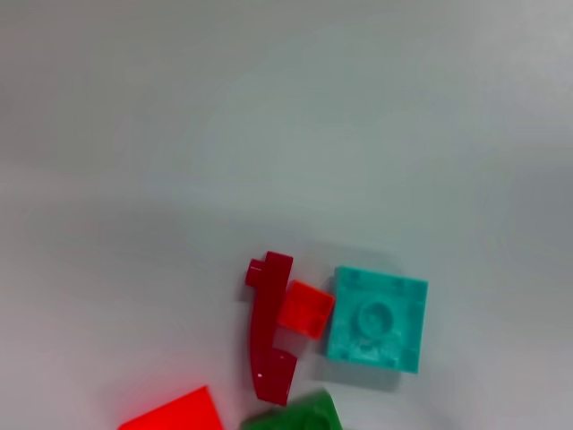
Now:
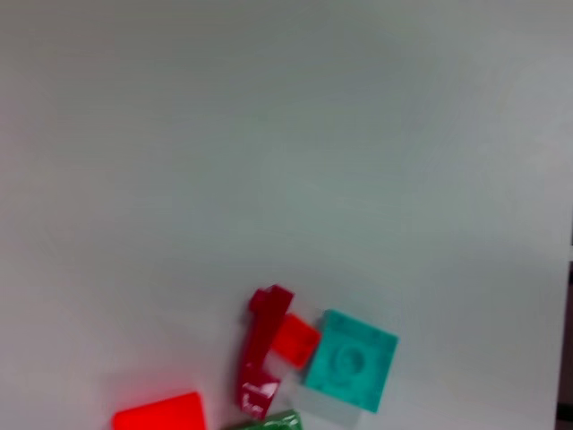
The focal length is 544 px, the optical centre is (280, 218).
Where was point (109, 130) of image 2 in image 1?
[44, 110]
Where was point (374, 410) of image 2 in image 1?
[414, 369]
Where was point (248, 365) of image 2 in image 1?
[257, 347]
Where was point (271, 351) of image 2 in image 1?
[280, 327]
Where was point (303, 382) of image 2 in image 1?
[324, 353]
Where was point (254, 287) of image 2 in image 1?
[249, 257]
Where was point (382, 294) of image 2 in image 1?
[400, 234]
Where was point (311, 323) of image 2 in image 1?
[320, 287]
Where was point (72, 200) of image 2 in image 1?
[19, 200]
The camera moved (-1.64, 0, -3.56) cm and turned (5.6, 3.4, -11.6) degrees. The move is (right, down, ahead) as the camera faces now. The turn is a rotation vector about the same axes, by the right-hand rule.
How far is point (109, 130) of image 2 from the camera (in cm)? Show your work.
Same point in image 1: (44, 110)
Lens distortion: small
Corrected for the turn = (44, 110) rotated by (-5.6, -3.4, 11.6) degrees = (31, 113)
Disparity in x = 31 - 109 = -78 px
Pixels from centre = 31 - 280 = -249 px
Depth = (focal length · move right - pixels from centre · move ahead) / disparity = (544 · (-1.64) - (-249) · (-3.56)) / (-78) = (-892.16 - 886.44) / (-78) = -1778.6 / (-78) = 22.8 cm
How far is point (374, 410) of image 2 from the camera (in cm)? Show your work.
Same point in image 1: (414, 369)
Lens distortion: small
Corrected for the turn = (414, 369) rotated by (-5.6, -3.4, 11.6) degrees = (345, 447)
Disparity in y = 447 - 410 = 37 px
Pixels from centre = 447 - 218 = 229 px
Depth = (focal length · move down - pixels from centre · move ahead) / disparity = (544 · 0 - 229 · (-3.56)) / 37 = (0 - (-815.24)) / 37 = 815.24 / 37 = 22.0 cm
